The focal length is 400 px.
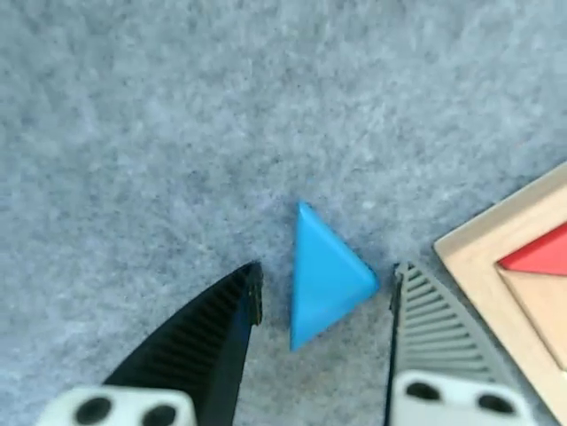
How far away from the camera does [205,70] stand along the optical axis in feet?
0.315

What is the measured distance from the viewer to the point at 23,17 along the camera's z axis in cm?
9.1

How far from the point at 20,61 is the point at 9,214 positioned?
43 mm

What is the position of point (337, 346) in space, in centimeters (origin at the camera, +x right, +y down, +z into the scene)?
(1.8, 4.5, 13.5)

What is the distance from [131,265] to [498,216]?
10.5cm

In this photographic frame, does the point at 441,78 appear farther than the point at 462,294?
No

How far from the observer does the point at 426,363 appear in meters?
0.081

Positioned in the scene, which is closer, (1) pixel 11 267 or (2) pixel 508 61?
(2) pixel 508 61

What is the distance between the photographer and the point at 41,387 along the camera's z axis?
0.145 metres

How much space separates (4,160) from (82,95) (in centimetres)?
3.0

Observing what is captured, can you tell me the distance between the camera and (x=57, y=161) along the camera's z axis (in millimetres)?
106

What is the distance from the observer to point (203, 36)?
0.093m

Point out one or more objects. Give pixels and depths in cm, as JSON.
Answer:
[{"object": "blue triangle", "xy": [326, 275], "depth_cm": 11.2}]

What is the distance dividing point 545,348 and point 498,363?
0.196 ft

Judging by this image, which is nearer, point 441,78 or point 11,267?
point 441,78

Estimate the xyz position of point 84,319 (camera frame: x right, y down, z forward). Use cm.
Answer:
(-6.4, 3.4, 13.0)

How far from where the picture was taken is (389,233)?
4.56 inches

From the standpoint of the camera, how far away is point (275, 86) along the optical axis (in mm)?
97
